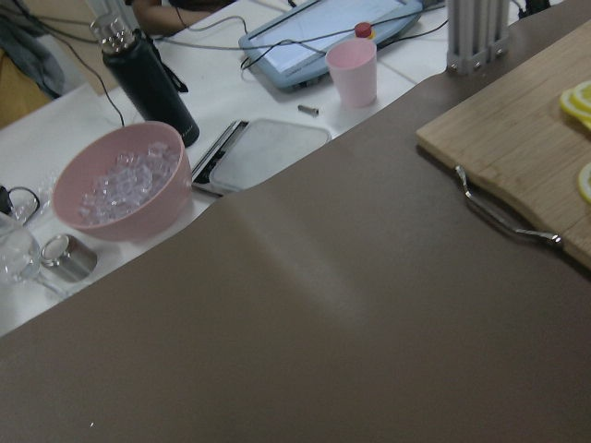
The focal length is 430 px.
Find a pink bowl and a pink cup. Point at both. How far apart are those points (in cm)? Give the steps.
Pink bowl: at (119, 179), depth ≈ 57.8 cm
Pink cup: at (354, 71), depth ≈ 55.8 cm
Difference in the image plane ≈ 34.2 cm
Depth difference = 57.8 - 55.8 = 2.0 cm
Total distance = √(difference in the image plane² + depth difference²) = √(34.2² + 2.0²) = 34.3 cm
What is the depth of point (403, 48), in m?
0.674
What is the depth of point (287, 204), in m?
0.418
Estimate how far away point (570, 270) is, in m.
0.335
